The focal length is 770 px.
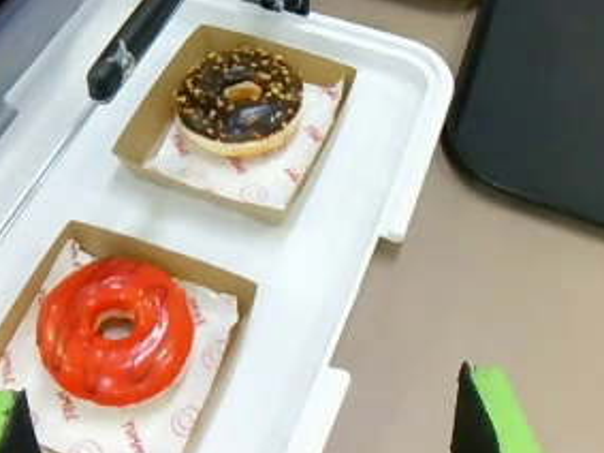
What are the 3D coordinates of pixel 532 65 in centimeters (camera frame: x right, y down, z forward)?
(19.7, -13.2, 62.6)

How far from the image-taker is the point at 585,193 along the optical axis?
0.554 m

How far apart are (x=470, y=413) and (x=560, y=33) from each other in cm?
58.0

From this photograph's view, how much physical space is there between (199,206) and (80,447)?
0.181 meters

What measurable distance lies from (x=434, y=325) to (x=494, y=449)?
1.184ft

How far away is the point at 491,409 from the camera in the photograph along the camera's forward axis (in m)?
0.138

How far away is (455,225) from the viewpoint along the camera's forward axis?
0.531 metres

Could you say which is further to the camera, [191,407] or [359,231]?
[359,231]

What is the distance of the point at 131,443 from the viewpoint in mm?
426

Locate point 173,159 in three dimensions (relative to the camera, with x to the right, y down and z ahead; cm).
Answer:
(-8.9, -4.7, 53.1)

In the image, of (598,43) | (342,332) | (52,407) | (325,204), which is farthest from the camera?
(598,43)

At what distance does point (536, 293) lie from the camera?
506 millimetres

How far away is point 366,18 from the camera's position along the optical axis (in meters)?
0.641

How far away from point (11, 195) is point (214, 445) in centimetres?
19.7

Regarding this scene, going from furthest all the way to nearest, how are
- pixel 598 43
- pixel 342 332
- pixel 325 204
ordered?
pixel 598 43
pixel 325 204
pixel 342 332

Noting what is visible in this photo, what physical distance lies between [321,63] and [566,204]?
0.689 feet

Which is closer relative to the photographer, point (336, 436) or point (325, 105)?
point (336, 436)

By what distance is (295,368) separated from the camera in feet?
1.506

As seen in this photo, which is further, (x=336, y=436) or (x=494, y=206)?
(x=494, y=206)

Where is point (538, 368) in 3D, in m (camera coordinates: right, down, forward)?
(0.152, 0.091, 0.475)

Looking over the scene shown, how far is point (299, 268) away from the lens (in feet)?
1.638

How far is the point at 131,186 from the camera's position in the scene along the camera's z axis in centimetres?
52.2

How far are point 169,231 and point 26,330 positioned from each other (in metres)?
0.115
